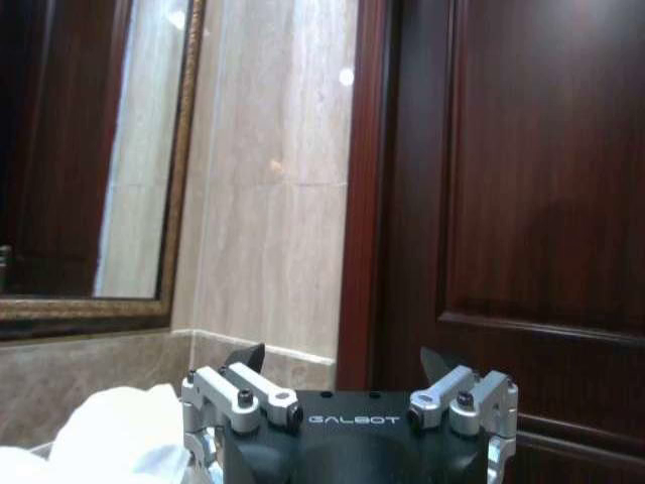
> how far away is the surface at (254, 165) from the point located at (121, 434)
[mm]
The estimated distance from the surface at (254, 165) to the point located at (121, 434) is 530 millimetres.
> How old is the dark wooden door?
Can't tell from the photo
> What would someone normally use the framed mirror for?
It is normally used for looking at your own reflection.
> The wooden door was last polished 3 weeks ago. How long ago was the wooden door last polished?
3 weeks ago
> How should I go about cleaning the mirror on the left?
Wipe gently with a soft cloth
